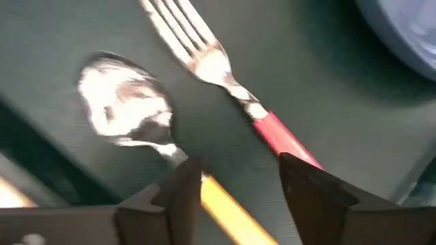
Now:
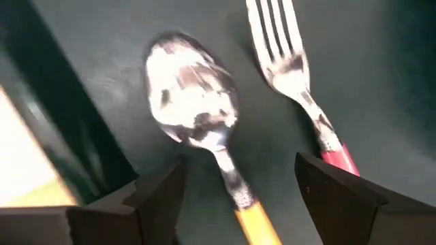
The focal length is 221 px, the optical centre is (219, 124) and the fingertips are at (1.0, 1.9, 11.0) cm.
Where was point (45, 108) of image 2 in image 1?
out of view
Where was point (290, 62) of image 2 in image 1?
[208, 53]
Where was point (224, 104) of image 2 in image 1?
[160, 105]
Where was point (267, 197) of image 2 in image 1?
[217, 171]
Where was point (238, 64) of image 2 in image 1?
[162, 66]
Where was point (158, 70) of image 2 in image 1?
[95, 91]
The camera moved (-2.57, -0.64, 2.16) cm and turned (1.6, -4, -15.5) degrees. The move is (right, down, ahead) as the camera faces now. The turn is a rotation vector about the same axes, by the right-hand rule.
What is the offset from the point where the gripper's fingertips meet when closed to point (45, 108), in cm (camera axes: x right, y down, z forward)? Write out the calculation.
Same point in image 1: out of view, so can't triangulate
Depth ≈ 9.2 cm
Right of the camera = (x - centre x) * depth / focal length = (45 - 219) * 9.2 / 221 = -7.2 cm
Down from the camera = (y - centre y) * depth / focal length = (108 - 124) * 9.2 / 221 = -0.7 cm
Offset = (right, down, depth) - fingertips = (-7.2, -0.7, 9.2) - (1.0, 1.9, 11.0) = (-8.2, -2.6, -1.8) cm
Would closing now pinch that exact spot? no
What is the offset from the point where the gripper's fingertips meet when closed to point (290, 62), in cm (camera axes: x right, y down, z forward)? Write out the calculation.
Same point in image 1: (208, 53)
Lens distortion: small
Corrected for the turn = (208, 53) rotated by (-1.6, 4, 15.5) degrees = (242, 61)
Shift in x = 242 - 290 = -48 px
Pixels from centre = 242 - 219 = 23 px
Depth = (focal length * move right - pixels from centre * move ahead) / shift = (221 * (-2.57) - 23 * 2.16) / (-48) = (-567.97 - 49.68) / (-48) = -617.65 / (-48) = 12.9 cm
Right of the camera = (x - centre x) * depth / focal length = (290 - 219) * 12.9 / 221 = 4.1 cm
Down from the camera = (y - centre y) * depth / focal length = (62 - 124) * 12.9 / 221 = -3.6 cm
Offset = (right, down, depth) - fingertips = (4.1, -3.6, 12.9) - (1.0, 1.9, 11.0) = (3.1, -5.5, 1.9) cm
Would closing now pinch that exact spot? no
